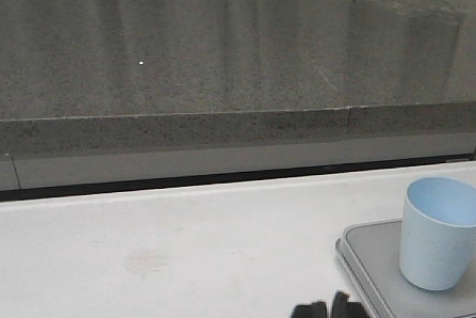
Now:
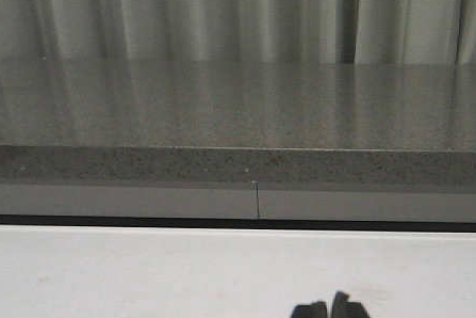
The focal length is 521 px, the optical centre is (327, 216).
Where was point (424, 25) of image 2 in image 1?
out of view
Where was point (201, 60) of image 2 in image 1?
out of view
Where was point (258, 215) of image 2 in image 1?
[18, 184]
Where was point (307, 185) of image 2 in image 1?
[70, 152]
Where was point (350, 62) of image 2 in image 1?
out of view
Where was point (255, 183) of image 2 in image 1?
[8, 155]
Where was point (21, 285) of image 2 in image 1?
out of view
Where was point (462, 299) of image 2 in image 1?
[231, 253]
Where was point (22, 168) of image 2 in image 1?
out of view
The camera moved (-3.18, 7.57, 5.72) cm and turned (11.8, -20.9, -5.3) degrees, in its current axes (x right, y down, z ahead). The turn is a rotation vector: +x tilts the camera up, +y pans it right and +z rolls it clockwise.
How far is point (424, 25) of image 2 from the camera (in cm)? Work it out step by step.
In image 1: out of view, so can't triangulate
Estimated depth ≈ 108.6 cm
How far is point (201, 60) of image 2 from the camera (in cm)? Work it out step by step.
In image 1: out of view, so can't triangulate
Estimated depth ≈ 112.3 cm
